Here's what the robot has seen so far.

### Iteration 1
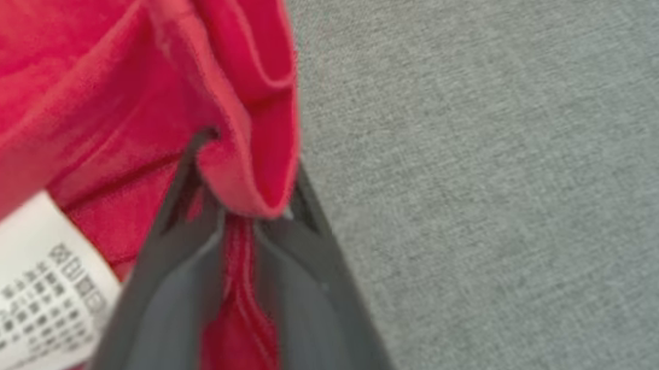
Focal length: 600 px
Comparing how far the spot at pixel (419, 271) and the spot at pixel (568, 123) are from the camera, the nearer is the spot at pixel (419, 271).
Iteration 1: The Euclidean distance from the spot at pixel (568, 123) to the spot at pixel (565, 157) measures 1.0 centimeters.

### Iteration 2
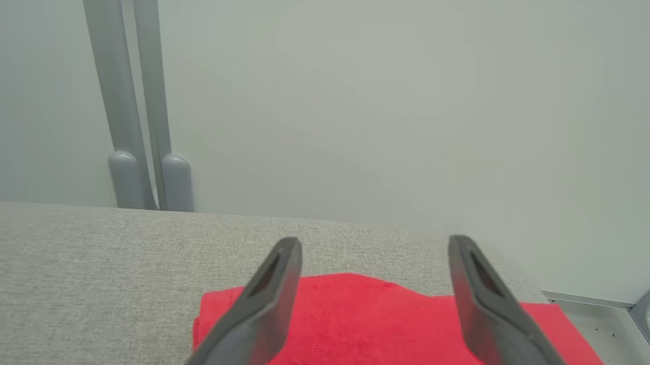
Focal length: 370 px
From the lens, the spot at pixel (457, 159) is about 61.9 centimeters away.
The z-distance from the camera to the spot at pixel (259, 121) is 56.9 centimeters.
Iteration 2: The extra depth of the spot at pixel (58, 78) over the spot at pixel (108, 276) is 27.0 centimeters.
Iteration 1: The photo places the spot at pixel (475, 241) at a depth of 15.2 centimeters.

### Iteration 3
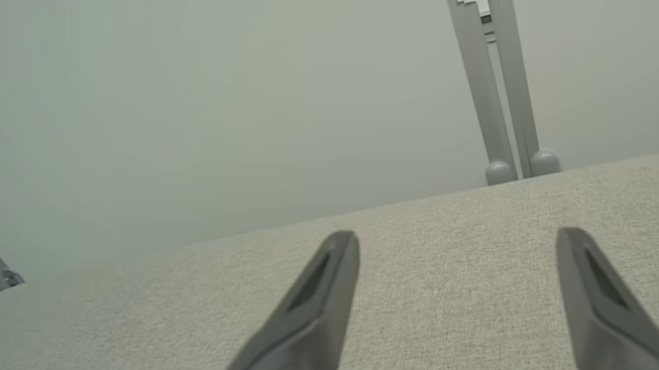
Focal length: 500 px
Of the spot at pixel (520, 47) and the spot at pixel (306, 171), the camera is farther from the spot at pixel (306, 171).
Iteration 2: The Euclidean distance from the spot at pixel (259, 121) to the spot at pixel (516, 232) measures 53.2 centimeters.
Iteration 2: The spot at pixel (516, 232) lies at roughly 70.8 centimeters from the camera.
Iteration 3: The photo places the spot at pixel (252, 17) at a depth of 72.0 centimeters.
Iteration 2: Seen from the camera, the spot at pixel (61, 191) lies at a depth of 60.9 centimeters.
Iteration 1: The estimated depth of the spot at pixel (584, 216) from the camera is 16.1 centimeters.
